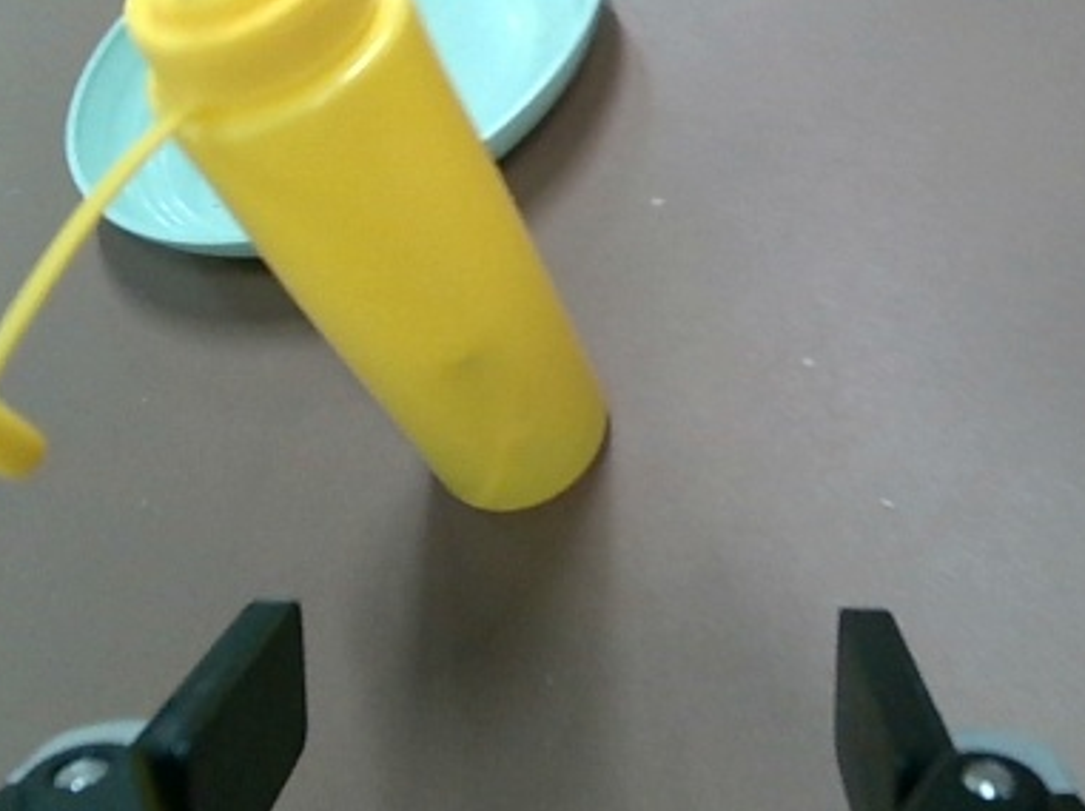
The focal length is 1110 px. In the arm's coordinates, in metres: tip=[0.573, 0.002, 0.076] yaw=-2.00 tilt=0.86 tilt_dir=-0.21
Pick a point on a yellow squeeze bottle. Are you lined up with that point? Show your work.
Yellow squeeze bottle: at (297, 83)
Going straight down, the gripper lands at: (691, 785)
Error right in the image ≈ -0.029 m
Error up in the image ≈ 0.067 m
Image right, in the arm's axes = (cos(yaw), sin(yaw)) = (cos(-2.00), sin(-2.00)) = (-0.416, -0.909)
Image up, in the arm's axes = (-sin(yaw), cos(yaw)) = (0.909, -0.416)
Move = error right × image right + error up × image up = -0.029 × (-0.416, -0.909) + 0.067 × (0.909, -0.416) = (0.073, -0.002) m
New position = tip + move = (0.573, 0.002) + (0.073, -0.002) = (0.646, 0.000) m
Length of the move = √(0.073² + (-0.002)²) = 0.073 m
Lined up (within 0.02 m)? 0.073 ≥ 0.02, so no
